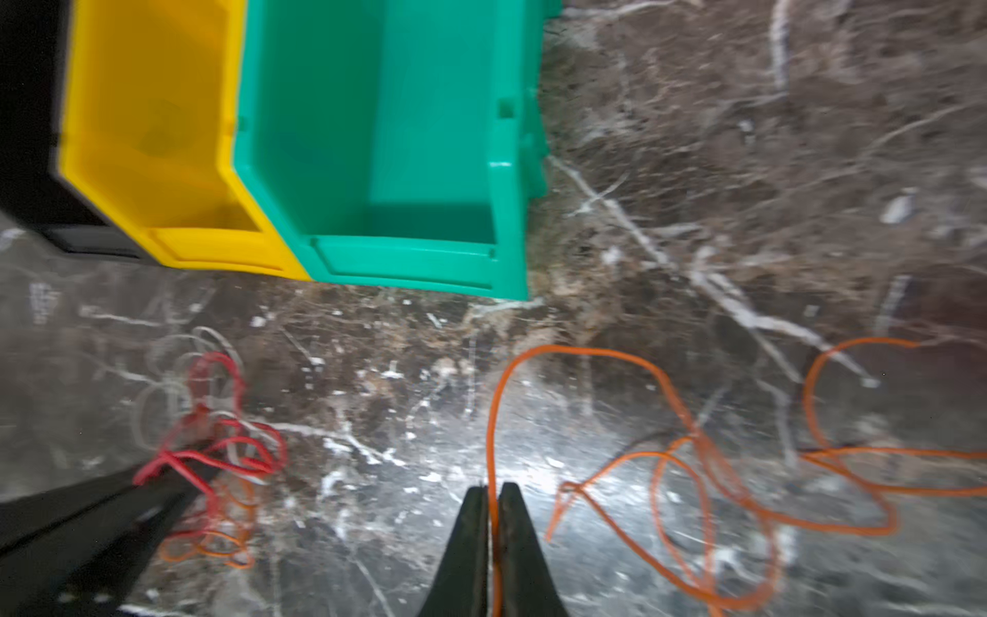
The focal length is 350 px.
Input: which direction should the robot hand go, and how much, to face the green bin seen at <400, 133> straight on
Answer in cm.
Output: 5.7 cm left, then 8.2 cm up
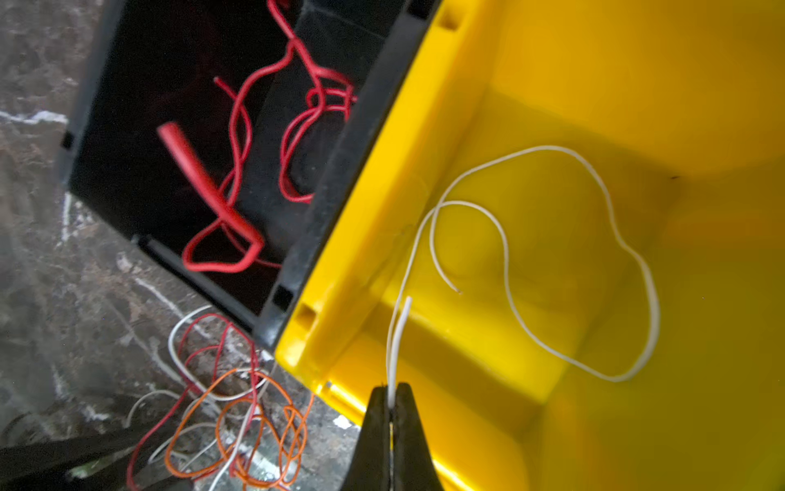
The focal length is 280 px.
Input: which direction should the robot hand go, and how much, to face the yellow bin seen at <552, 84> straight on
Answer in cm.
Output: 6.6 cm right, then 9.2 cm up
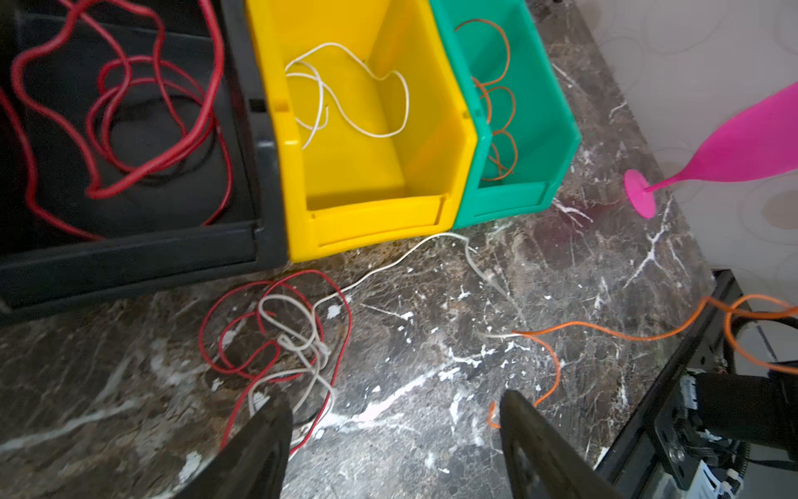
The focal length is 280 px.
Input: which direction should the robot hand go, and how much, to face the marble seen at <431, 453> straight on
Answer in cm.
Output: 2.5 cm right, then 11.9 cm down
